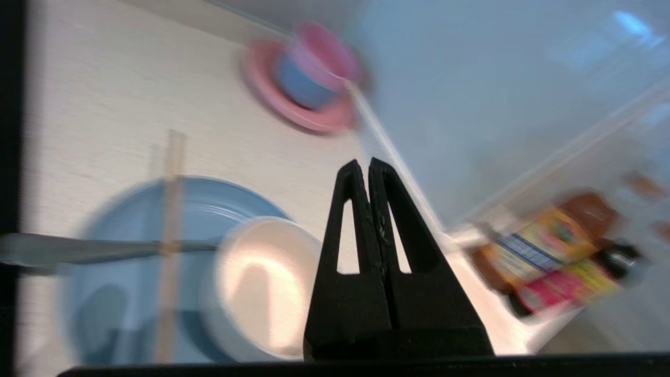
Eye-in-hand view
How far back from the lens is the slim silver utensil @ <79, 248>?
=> approximately 231 millimeters
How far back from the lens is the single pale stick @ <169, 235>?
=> approximately 273 millimeters
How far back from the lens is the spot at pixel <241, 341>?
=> approximately 218 millimeters
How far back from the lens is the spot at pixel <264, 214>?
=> approximately 331 millimeters
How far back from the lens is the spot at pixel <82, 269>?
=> approximately 226 millimeters
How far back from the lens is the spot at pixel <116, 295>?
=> approximately 229 millimeters
